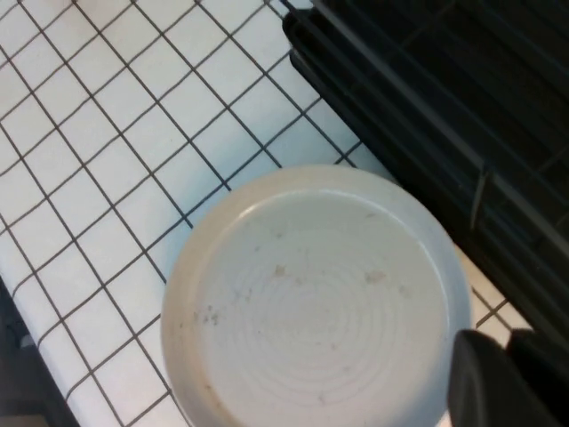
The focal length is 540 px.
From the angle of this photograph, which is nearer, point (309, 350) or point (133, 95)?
point (309, 350)

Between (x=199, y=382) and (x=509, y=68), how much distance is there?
1.012 ft

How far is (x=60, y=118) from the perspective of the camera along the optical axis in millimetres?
482

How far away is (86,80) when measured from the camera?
48.7 cm

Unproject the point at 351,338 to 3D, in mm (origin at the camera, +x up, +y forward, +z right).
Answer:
(-77, 348, 48)

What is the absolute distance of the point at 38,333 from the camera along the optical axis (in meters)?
0.429

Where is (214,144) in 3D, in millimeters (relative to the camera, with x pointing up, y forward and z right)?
(61, 436, -51)

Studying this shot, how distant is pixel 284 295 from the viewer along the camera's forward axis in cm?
36.6

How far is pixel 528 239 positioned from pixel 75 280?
13.27 inches

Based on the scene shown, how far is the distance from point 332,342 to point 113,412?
0.566ft

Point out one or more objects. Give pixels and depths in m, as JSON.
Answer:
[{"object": "plate", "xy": [312, 294], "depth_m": 0.363}, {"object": "rack", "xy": [444, 88], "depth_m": 0.390}]

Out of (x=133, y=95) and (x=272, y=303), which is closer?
(x=272, y=303)

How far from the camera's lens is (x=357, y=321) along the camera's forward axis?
13.83 inches

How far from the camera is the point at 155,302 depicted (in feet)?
1.345

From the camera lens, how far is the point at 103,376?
0.405m

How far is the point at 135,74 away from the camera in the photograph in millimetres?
476

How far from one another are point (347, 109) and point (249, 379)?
207mm
